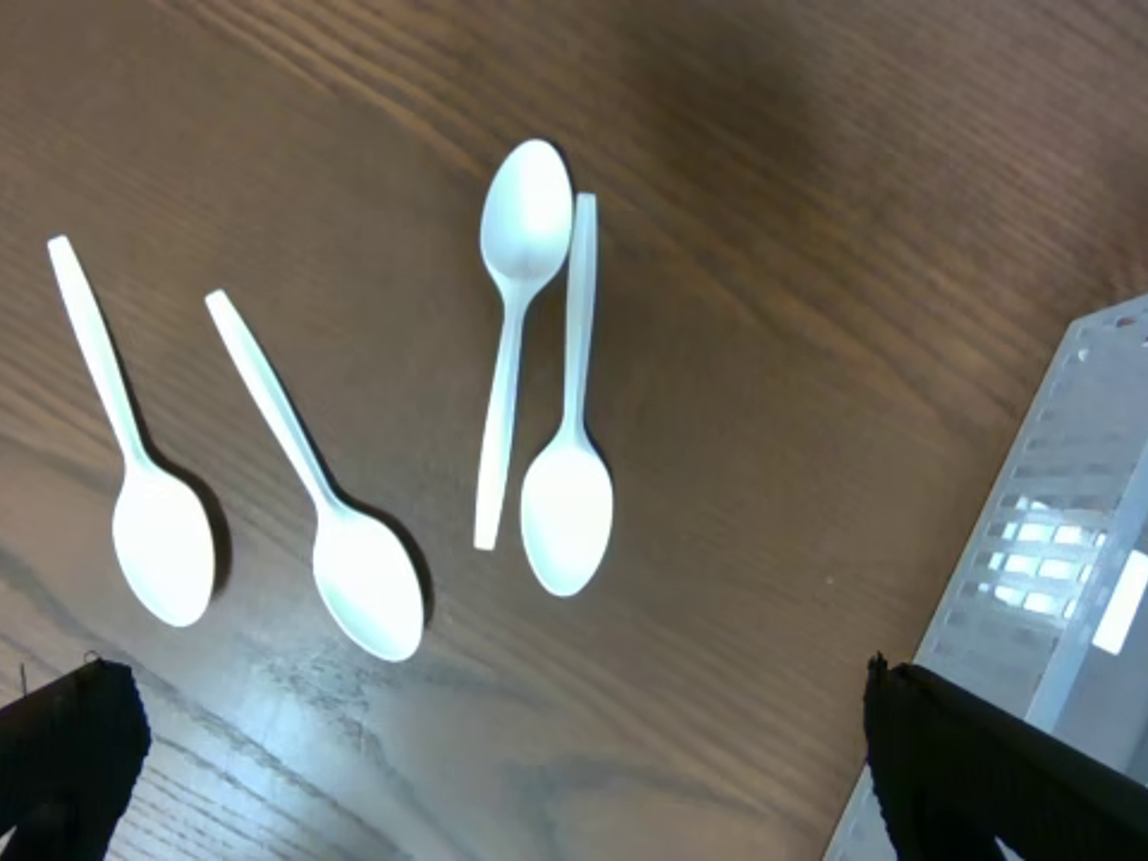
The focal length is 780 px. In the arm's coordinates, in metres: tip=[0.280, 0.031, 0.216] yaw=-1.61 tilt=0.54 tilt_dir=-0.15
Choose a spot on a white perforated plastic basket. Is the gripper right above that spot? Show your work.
White perforated plastic basket: at (1115, 685)
Going straight down, the gripper lands at: (455, 555)
Error right in the picture ≈ 0.284 m
Error up in the picture ≈ -0.053 m
Picture right, in the arm's axes = (cos(yaw), sin(yaw)) = (cos(-1.61), sin(-1.61)) = (-0.039, -0.999)
Picture up, in the arm's axes = (-sin(yaw), cos(yaw)) = (0.999, -0.039)
Move = error right * picture right + error up * picture up = 0.284 * (-0.039, -0.999) + (-0.053) * (0.999, -0.039) = (-0.064, -0.282) m
New position = tip + move = (0.280, 0.031) + (-0.064, -0.282) = (0.216, -0.251) m
Distance to move = sqrt((-0.064)^2 + (-0.282)^2) = 0.289 m
Lined up (within 0.02 m)? 0.289 >= 0.02, so no
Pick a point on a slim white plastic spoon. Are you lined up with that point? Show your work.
Slim white plastic spoon: at (568, 489)
Going straight down, the gripper lands at: (455, 555)
Error right in the picture ≈ 0.045 m
Error up in the picture ≈ 0.028 m
Picture right, in the arm's axes = (cos(yaw), sin(yaw)) = (cos(-1.61), sin(-1.61)) = (-0.039, -0.999)
Picture up, in the arm's axes = (-sin(yaw), cos(yaw)) = (0.999, -0.039)
Move = error right * picture right + error up * picture up = 0.045 * (-0.039, -0.999) + 0.028 * (0.999, -0.039) = (0.026, -0.046) m
New position = tip + move = (0.280, 0.031) + (0.026, -0.046) = (0.306, -0.015) m
Distance to move = sqrt(0.026^2 + (-0.046)^2) = 0.053 m
Lined up (within 0.02 m)? 0.053 >= 0.02, so no
